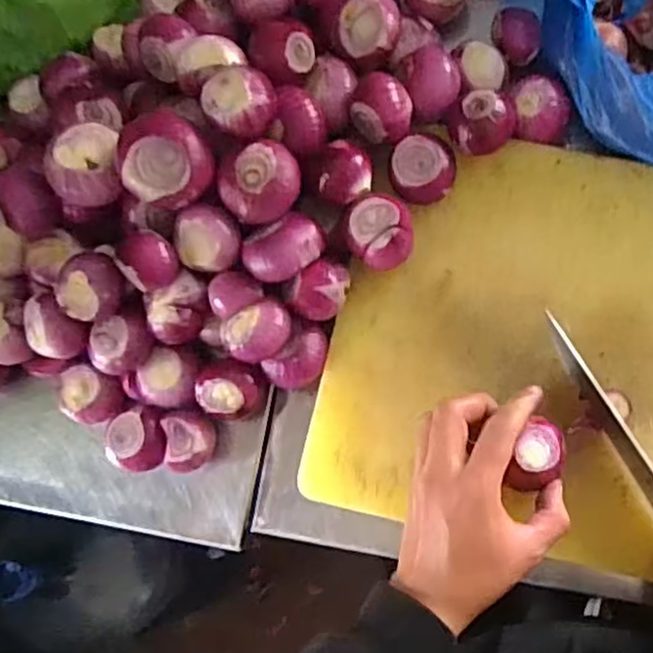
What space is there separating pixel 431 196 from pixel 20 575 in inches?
29.90

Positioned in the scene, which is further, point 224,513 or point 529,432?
point 224,513

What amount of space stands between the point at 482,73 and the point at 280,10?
0.504 feet

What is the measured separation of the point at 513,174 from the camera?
52.2 centimetres

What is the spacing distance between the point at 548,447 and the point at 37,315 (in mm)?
381

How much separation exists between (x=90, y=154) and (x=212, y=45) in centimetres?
11.1

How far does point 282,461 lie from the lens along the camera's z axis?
0.56m

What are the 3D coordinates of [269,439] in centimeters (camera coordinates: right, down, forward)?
(-3.9, 9.3, 56.8)

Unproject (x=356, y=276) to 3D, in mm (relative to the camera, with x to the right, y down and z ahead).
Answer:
(28, -36, 539)

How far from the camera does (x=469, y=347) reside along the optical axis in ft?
1.69

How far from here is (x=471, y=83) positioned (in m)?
0.53

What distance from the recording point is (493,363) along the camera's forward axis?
0.51 metres

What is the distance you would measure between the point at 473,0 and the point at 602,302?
0.936 feet

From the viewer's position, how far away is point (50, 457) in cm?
61.6

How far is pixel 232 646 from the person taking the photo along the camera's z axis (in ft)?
4.19

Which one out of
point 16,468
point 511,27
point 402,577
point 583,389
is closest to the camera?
point 402,577

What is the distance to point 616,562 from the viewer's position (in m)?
0.46

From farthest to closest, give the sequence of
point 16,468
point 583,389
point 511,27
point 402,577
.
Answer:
point 16,468, point 511,27, point 583,389, point 402,577

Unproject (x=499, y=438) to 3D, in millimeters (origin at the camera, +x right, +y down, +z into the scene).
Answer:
(112, 72, 425)

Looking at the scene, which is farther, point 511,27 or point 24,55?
point 24,55

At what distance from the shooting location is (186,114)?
522 mm

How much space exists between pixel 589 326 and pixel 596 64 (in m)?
0.19

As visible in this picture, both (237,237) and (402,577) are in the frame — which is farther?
(237,237)
